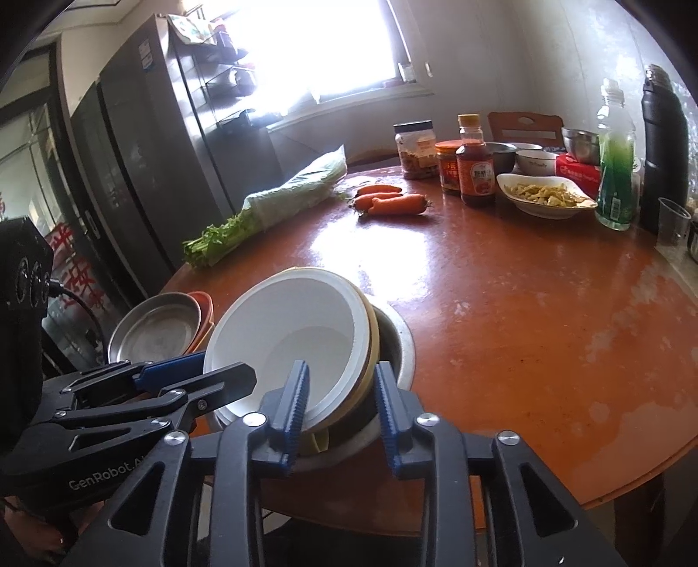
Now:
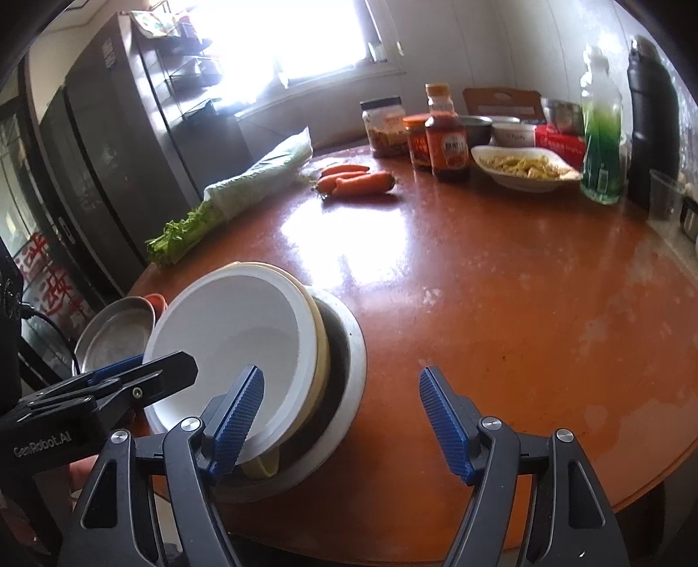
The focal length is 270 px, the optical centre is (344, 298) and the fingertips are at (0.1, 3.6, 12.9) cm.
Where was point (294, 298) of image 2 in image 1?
[352, 299]
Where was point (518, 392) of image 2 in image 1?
[535, 389]
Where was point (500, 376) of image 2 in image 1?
[519, 375]
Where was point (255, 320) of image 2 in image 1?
[315, 317]
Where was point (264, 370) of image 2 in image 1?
[309, 364]
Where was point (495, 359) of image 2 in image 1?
[515, 362]
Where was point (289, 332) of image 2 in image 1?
[343, 330]
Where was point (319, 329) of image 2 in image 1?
[373, 327]
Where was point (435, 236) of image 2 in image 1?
[464, 256]
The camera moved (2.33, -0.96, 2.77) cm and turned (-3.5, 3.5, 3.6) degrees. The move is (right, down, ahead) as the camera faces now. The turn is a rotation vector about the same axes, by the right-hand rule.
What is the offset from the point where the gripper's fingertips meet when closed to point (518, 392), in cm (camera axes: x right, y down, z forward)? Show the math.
Same point in image 1: (535, 389)
Lens distortion: large, but it mostly cancels out here
With the camera's turn undone = (535, 389) rotated by (3.5, -3.5, -3.6) degrees = (513, 357)
Shift in y = 357 − 392 = -35 px
Pixels from centre = 357 − 298 = 59 px
Depth = (focal length × move down − pixels from centre × move ahead) / shift = (270 × (-0.96) − 59 × 2.77) / (-35) = (-259.2 − 163.43) / (-35) = -422.63 / (-35) = 12.1 cm
Right of the camera ≈ 9.7 cm
Down from the camera ≈ 5.2 cm
From the fingertips = (right, down, depth) − fingertips = (9.7, 5.2, 12.1) − (0.1, 3.6, 12.9) = (9.6, 1.6, -0.8) cm
Is that point where the fingertips would close? no
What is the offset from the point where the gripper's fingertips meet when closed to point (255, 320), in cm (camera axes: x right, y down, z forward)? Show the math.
Same point in image 1: (315, 317)
Lens distortion: too large to triangulate
Estimated depth ≈ 15.8 cm
Right of the camera ≈ -5.4 cm
Down from the camera ≈ 1.4 cm
From the fingertips = (right, down, depth) − fingertips = (-5.4, 1.4, 15.8) − (0.1, 3.6, 12.9) = (-5.5, -2.2, 2.9) cm
Is that point where the fingertips would close? no
